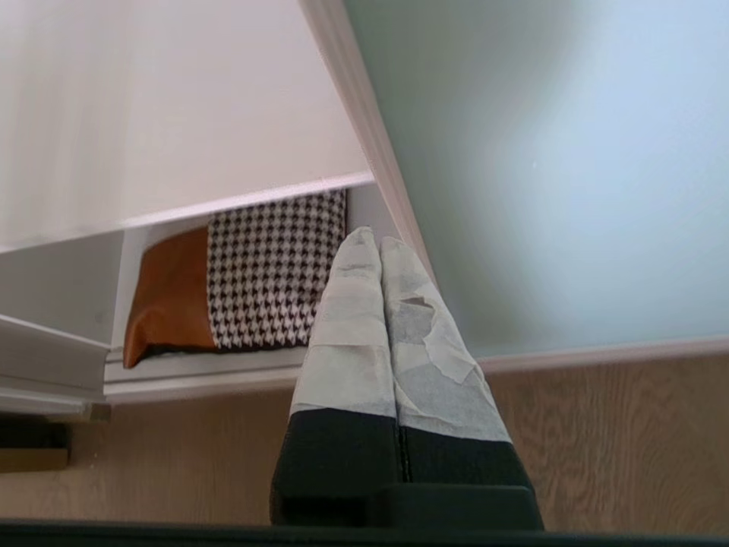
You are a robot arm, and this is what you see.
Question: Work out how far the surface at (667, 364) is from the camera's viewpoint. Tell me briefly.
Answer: Looks like 815 millimeters.

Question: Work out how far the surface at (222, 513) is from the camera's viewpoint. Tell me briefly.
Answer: Looks like 875 millimeters.

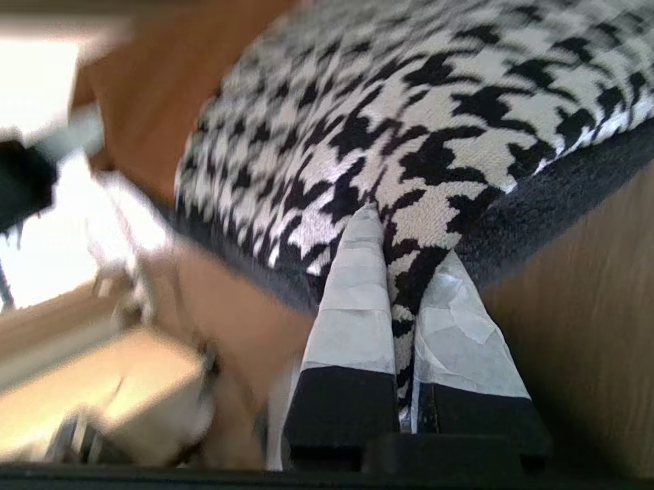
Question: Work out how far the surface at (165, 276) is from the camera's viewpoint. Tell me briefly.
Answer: Looks like 1357 millimeters.

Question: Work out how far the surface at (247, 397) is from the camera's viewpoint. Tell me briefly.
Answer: Looks like 1205 millimeters.

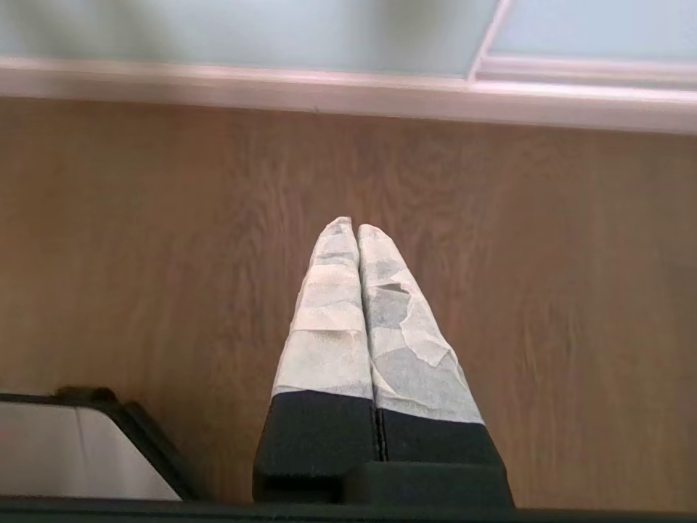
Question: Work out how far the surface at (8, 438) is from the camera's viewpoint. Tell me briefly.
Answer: Looks like 405 millimeters.

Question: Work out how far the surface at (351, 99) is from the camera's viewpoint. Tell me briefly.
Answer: Looks like 747 millimeters.

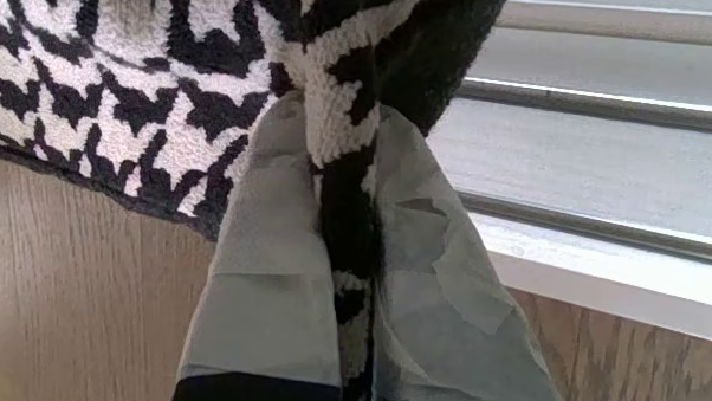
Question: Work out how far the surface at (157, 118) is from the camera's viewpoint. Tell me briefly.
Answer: Looks like 158 millimeters.

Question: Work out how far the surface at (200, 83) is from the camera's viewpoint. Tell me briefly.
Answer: Looks like 143 millimeters.

